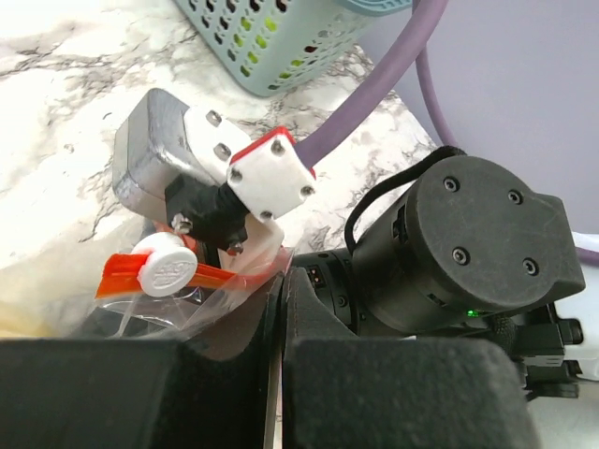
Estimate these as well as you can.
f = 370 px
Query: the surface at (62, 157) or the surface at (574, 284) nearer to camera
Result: That's the surface at (574, 284).
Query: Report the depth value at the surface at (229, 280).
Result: Approximately 0.147 m.
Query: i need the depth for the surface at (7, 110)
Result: Maybe 0.288 m.
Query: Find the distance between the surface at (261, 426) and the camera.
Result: Around 0.070 m.
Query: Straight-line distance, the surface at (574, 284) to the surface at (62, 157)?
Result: That's roughly 0.348 m.
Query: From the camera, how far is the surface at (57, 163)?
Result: That's 0.295 m.
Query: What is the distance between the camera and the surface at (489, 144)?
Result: It's roughly 0.594 m from the lens.
